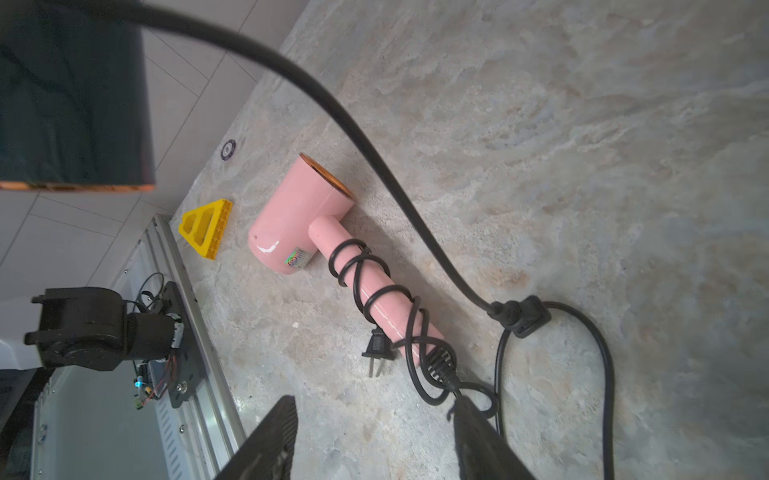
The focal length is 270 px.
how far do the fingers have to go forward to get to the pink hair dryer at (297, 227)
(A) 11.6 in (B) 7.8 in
(B) 7.8 in

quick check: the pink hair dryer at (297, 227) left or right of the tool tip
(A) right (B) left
(B) left

